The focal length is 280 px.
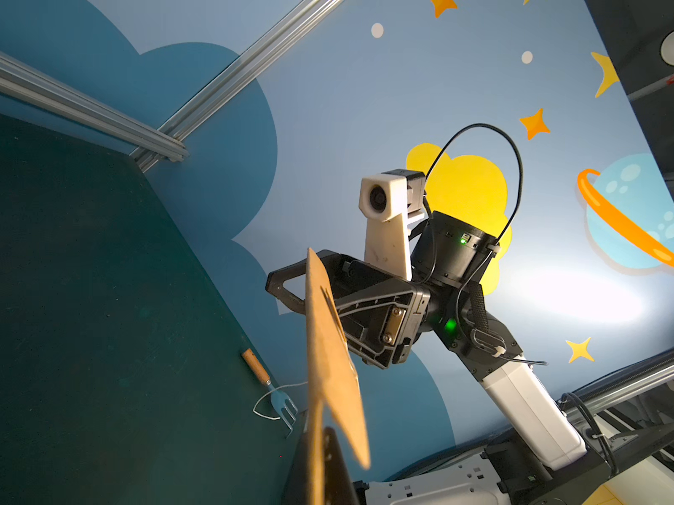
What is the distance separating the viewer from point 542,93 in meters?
0.629

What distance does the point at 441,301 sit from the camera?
0.986 feet

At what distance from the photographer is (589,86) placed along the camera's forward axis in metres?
0.627

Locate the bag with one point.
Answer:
(329, 350)

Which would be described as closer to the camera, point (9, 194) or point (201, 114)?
point (9, 194)

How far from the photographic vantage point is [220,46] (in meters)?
0.541

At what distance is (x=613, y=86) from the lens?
62.7 cm

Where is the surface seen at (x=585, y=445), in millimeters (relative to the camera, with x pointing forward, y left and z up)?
(371, -320, -234)

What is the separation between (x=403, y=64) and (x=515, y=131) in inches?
10.48

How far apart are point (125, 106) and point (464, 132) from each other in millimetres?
664

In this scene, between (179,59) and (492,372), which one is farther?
(179,59)

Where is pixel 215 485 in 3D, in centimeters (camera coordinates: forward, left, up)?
(35.7, 16.9, -30.2)

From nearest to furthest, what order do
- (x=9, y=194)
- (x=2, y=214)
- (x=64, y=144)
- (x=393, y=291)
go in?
1. (x=393, y=291)
2. (x=2, y=214)
3. (x=9, y=194)
4. (x=64, y=144)

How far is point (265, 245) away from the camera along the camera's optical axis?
2.177 feet

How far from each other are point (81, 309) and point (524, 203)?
80.3 centimetres

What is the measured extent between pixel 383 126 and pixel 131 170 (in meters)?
0.539

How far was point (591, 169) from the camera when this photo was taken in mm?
642

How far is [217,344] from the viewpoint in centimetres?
52.6
